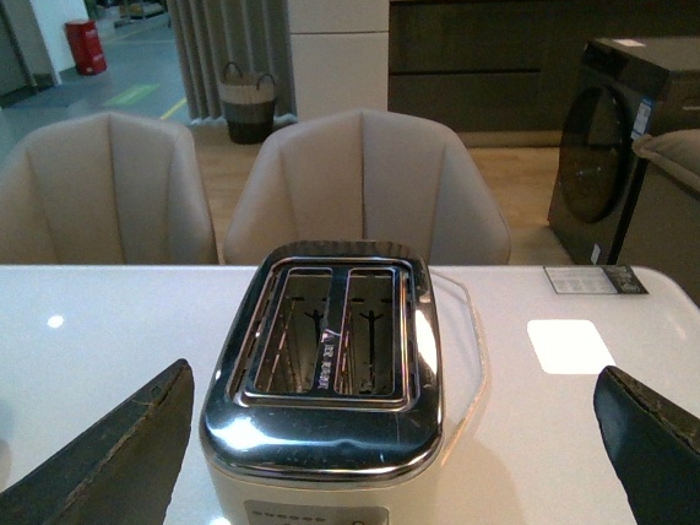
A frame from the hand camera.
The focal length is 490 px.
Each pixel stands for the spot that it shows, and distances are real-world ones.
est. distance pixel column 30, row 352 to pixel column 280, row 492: 51.8 cm.
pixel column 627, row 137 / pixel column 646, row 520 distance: 189.6 cm.
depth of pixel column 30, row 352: 62.7 cm.
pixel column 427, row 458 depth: 27.1 cm.
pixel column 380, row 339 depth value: 45.0 cm.
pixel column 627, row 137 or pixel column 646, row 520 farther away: Pixel column 627, row 137.
